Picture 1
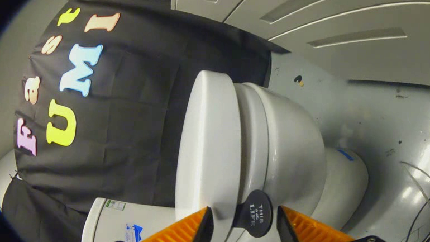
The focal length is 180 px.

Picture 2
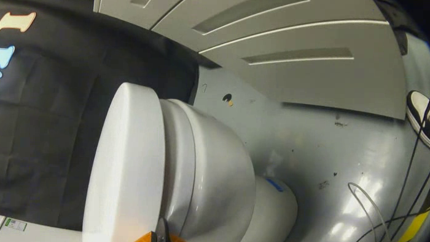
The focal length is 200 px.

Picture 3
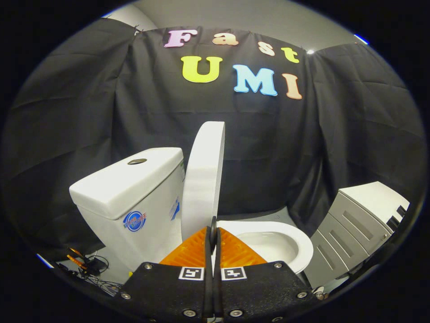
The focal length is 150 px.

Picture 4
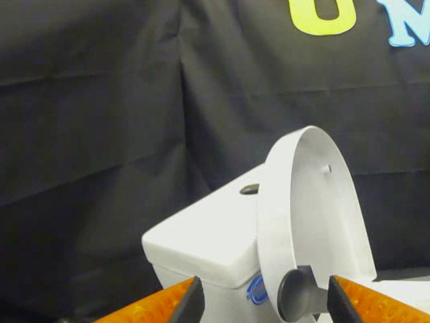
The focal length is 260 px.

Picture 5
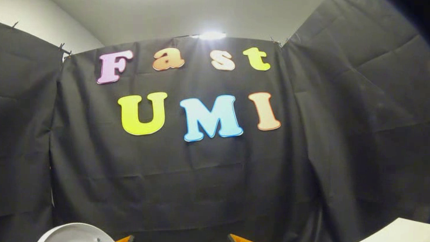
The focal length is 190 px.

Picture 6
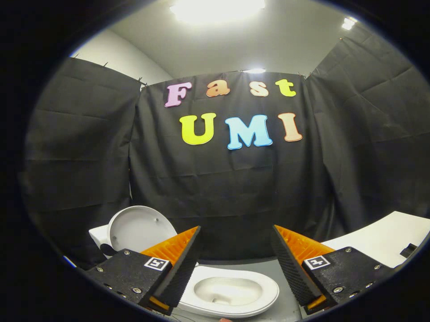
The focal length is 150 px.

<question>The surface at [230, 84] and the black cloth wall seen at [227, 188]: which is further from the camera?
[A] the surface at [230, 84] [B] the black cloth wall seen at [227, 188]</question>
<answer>[A]</answer>
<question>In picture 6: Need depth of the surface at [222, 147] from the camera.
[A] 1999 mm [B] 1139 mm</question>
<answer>[B]</answer>
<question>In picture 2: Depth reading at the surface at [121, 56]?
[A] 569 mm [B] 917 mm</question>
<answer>[B]</answer>
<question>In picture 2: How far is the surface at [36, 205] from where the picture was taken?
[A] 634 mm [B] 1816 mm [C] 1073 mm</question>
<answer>[A]</answer>
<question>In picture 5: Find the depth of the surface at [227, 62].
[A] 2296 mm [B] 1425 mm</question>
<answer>[B]</answer>
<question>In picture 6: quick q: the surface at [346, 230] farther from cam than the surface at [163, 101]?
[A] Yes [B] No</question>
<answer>[B]</answer>
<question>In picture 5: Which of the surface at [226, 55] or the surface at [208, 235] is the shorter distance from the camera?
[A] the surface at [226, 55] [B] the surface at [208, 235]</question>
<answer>[B]</answer>
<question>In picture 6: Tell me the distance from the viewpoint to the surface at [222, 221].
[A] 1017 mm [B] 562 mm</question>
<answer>[A]</answer>
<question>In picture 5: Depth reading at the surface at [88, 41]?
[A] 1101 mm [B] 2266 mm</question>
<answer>[B]</answer>
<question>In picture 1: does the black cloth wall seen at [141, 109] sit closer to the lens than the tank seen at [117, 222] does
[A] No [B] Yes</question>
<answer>[A]</answer>
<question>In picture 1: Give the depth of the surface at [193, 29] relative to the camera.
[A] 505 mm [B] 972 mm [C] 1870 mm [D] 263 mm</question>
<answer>[B]</answer>
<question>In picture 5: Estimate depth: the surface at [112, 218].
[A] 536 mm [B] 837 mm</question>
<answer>[B]</answer>
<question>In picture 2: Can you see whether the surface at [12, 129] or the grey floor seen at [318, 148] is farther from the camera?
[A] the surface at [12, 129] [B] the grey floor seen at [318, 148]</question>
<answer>[A]</answer>
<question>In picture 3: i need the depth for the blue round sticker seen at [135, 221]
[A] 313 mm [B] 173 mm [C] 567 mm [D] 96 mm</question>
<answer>[B]</answer>
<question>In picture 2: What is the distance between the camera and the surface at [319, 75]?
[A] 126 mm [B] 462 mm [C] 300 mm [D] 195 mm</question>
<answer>[C]</answer>
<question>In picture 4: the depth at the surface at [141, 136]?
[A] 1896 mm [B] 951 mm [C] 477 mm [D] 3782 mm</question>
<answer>[B]</answer>
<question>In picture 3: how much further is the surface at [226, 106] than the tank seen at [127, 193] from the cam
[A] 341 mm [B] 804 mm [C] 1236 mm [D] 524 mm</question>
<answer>[B]</answer>
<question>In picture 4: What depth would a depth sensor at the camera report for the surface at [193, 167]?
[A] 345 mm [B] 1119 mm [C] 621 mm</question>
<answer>[B]</answer>
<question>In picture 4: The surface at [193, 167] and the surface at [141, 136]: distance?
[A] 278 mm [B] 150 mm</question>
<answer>[A]</answer>
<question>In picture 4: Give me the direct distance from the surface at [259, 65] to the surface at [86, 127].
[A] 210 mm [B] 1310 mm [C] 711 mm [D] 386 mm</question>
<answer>[C]</answer>
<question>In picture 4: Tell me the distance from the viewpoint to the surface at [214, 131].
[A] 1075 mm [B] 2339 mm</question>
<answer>[A]</answer>
